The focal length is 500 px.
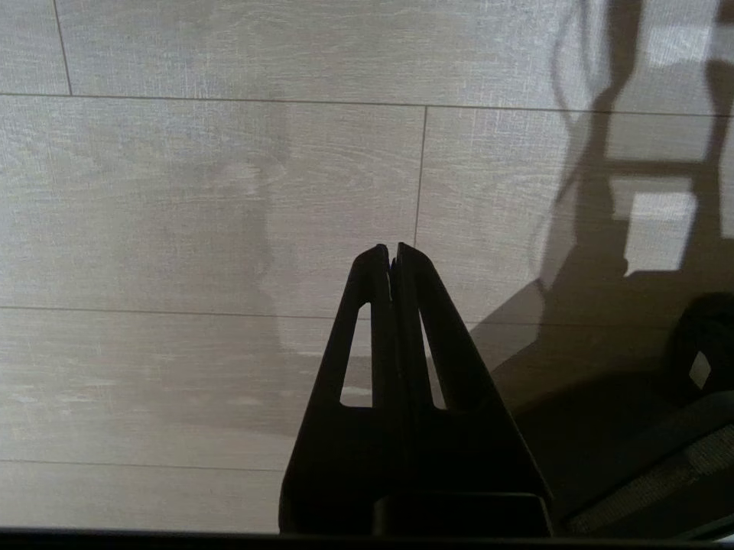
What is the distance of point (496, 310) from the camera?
0.478 meters

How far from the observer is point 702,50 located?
15.41 inches

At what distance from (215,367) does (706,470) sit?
1.335 ft

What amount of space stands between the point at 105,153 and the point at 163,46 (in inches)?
4.04

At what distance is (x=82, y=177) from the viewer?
16.63 inches

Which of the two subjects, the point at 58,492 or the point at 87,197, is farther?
the point at 58,492

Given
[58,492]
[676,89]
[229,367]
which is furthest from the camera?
[58,492]

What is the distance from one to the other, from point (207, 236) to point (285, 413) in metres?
0.206

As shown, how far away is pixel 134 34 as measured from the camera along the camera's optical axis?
14.93 inches

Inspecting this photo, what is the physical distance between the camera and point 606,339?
1.613 feet

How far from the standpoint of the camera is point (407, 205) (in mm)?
437

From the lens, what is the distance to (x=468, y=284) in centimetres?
46.7

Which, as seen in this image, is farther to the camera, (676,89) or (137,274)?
(137,274)

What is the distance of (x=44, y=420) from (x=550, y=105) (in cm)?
59.5

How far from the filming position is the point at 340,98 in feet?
1.316

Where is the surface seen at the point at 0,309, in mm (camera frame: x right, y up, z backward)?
(-363, -34, -474)

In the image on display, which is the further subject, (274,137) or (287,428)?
(287,428)

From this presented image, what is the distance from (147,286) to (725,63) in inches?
20.48

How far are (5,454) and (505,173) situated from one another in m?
0.618

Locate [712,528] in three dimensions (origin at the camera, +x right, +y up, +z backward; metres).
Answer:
(0.180, -0.132, -0.263)

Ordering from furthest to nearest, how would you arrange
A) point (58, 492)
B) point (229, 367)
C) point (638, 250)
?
point (58, 492) > point (229, 367) > point (638, 250)

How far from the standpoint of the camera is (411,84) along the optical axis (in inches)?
15.67

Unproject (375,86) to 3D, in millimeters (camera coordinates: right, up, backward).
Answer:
(6, 150, -398)
